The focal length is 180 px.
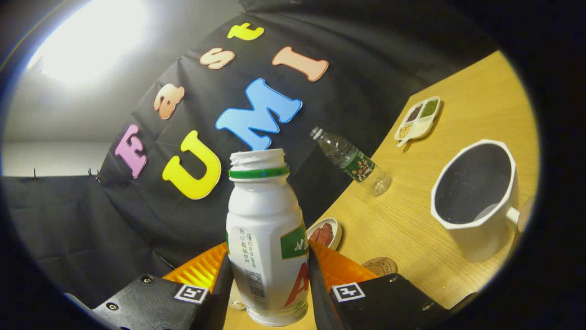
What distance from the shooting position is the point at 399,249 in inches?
7.47

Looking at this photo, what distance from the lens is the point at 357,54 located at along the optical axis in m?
0.740

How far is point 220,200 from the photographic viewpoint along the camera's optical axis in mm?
740

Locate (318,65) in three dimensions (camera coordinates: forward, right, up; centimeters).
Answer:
(77.9, 14.1, 56.1)

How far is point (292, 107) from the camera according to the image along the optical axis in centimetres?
77.0

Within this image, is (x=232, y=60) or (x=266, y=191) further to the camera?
(x=232, y=60)

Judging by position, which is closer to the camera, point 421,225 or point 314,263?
point 314,263

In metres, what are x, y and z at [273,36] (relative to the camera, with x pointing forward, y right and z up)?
(0.804, -0.081, 0.838)

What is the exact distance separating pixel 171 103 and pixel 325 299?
1.084 metres

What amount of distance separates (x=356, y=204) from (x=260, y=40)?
41.04 inches

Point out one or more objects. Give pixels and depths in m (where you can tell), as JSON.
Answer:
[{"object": "table", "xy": [470, 101]}, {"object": "coaster", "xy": [380, 267], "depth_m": 0.185}, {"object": "cup", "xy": [473, 199]}, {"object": "bottle", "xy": [268, 235], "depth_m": 0.092}]

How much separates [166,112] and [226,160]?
0.495 m

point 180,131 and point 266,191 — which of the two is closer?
point 266,191

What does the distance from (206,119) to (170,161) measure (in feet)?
0.976

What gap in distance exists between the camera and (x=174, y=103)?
0.789 m

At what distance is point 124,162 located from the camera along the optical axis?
758mm

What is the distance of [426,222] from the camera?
185mm

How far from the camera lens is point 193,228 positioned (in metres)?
0.729
